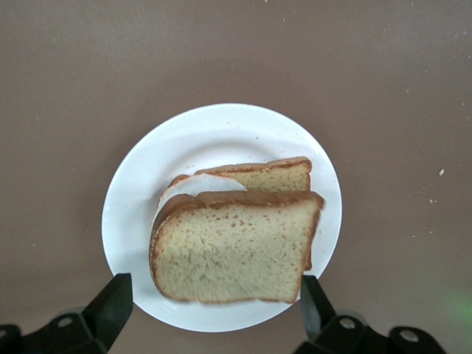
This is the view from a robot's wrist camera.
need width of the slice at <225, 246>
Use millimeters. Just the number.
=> 88
